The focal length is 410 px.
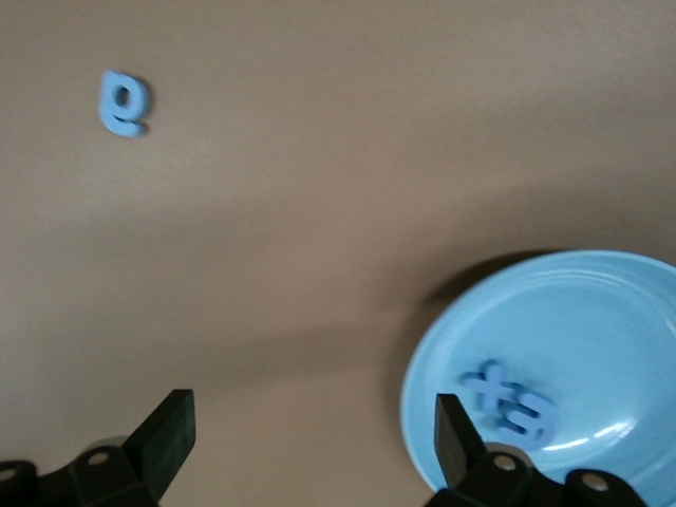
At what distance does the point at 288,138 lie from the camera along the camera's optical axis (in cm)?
23.7

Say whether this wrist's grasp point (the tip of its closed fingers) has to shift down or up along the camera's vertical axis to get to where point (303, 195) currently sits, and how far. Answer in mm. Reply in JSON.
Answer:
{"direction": "up", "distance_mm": 99}

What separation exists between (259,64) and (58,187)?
15.0 centimetres

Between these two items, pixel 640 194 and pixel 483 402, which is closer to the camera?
pixel 640 194

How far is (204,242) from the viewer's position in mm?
259

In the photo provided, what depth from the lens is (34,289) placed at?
0.911 ft

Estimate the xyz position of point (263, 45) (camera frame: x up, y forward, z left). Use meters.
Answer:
(0.117, 0.225, 0.043)

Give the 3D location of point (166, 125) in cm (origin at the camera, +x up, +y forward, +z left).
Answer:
(7.9, 24.1, 10.4)

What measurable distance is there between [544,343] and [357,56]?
20.5 cm

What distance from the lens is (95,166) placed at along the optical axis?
9.87 inches

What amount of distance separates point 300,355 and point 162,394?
4.25 inches

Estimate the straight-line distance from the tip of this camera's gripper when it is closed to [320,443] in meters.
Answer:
0.147

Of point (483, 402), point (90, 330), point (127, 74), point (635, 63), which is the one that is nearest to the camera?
point (635, 63)

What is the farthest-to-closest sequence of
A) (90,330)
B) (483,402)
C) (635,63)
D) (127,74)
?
(90,330) → (483,402) → (127,74) → (635,63)

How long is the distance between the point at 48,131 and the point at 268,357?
19.7 centimetres

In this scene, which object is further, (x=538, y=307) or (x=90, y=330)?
(x=90, y=330)

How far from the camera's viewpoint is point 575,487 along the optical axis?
0.095 meters

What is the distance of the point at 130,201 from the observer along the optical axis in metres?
0.255

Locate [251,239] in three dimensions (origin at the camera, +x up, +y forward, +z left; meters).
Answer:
(0.012, 0.256, 0.056)

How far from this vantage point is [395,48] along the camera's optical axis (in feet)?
0.723

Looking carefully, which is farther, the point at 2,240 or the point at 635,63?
the point at 2,240

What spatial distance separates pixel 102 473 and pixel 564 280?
0.239 meters

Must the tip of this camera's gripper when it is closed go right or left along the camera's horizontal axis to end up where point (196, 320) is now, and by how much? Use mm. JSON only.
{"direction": "left", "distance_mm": 86}

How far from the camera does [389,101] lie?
8.97 inches

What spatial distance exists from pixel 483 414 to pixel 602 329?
3.63 inches

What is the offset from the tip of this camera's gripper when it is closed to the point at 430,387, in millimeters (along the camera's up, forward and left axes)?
(-21, 99, -68)

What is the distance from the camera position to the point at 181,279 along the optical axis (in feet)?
0.875
